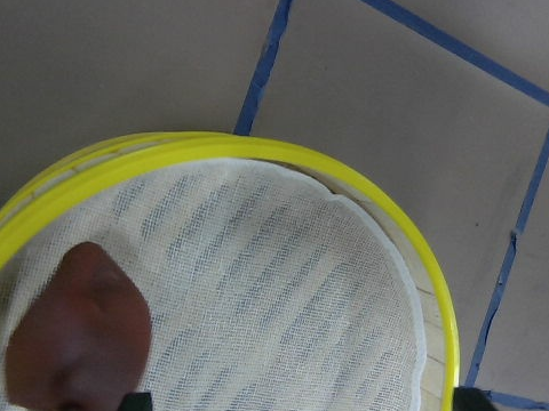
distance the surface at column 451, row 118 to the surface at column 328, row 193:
7.2 inches.
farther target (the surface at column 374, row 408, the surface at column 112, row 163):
The surface at column 374, row 408.
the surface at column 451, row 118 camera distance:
15.0 inches.
